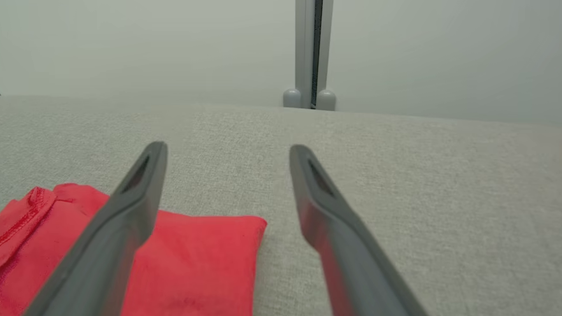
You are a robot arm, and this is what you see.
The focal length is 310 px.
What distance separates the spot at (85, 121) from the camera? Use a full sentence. Measured from the camera, the spot at (85, 121) is 14.8 inches away.
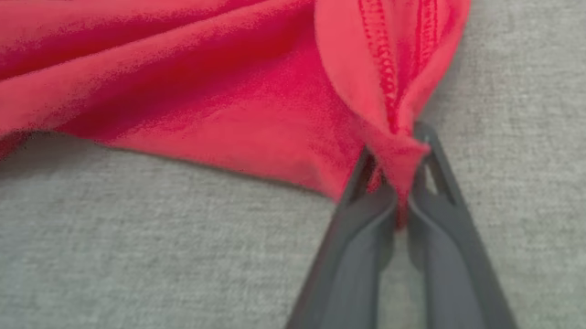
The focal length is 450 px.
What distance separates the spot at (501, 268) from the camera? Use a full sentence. Measured from the camera, the spot at (501, 268) is 3.7 inches away.
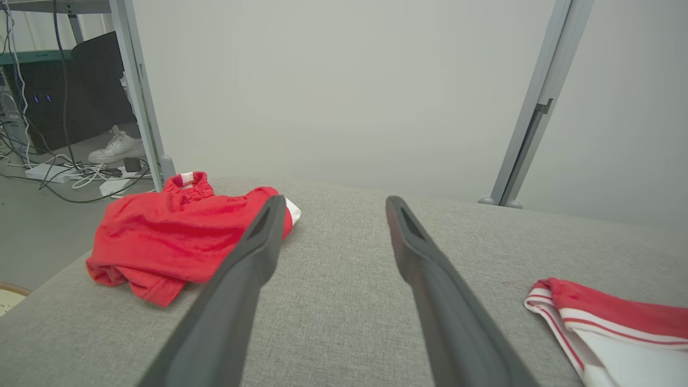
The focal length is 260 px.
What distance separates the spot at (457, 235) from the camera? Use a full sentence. Measured from the camera, the spot at (457, 235) is 12.7 inches away.
